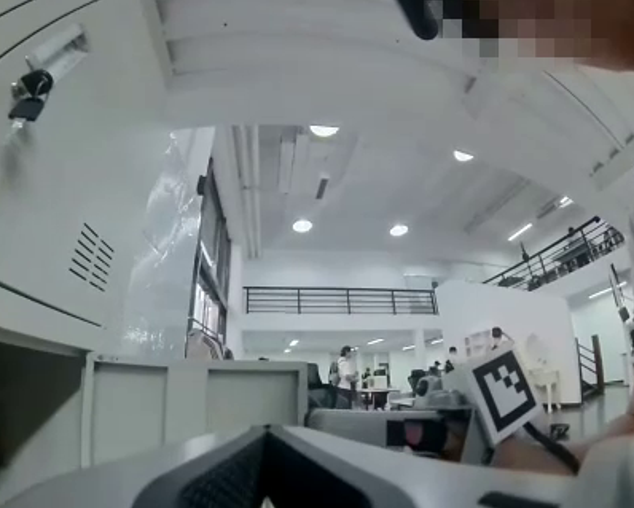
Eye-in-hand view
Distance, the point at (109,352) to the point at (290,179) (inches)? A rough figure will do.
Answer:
196 in
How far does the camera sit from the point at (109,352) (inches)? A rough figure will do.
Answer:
8 in
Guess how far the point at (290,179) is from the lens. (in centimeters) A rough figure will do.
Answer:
490 cm
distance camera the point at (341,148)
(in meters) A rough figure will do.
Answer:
4.52 m
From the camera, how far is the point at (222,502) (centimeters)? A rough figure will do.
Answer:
5 cm
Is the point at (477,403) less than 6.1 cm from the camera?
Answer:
Nope
